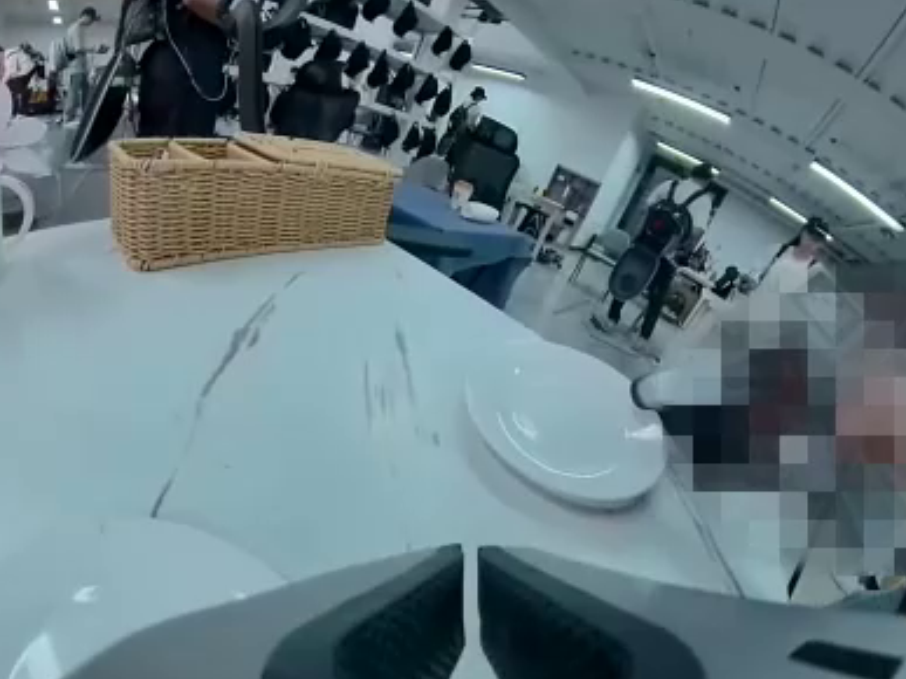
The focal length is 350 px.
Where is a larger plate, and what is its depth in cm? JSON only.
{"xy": [570, 431], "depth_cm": 26.0}
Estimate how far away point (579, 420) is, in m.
0.28
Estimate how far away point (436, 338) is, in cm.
30.6
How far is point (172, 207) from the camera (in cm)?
22.1
